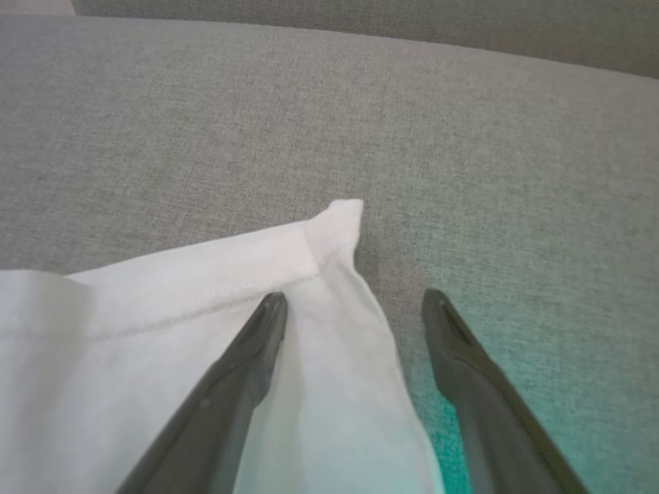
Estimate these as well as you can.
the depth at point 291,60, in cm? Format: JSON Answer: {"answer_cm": 15.5}
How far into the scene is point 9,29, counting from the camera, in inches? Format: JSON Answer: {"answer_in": 7.3}
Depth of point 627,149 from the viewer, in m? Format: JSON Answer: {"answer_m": 0.123}
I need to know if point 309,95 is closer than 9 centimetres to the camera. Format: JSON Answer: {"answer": false}
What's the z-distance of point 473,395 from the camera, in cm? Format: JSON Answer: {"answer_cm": 6.8}
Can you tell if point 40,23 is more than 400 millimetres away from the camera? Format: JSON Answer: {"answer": false}
